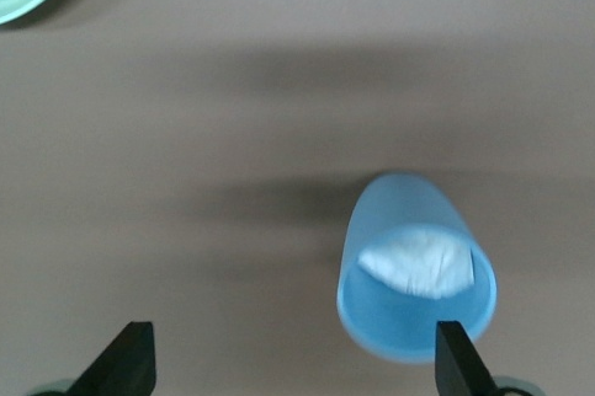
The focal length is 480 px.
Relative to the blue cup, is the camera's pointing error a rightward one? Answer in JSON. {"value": "no"}
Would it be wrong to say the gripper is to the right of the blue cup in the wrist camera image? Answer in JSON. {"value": "yes"}
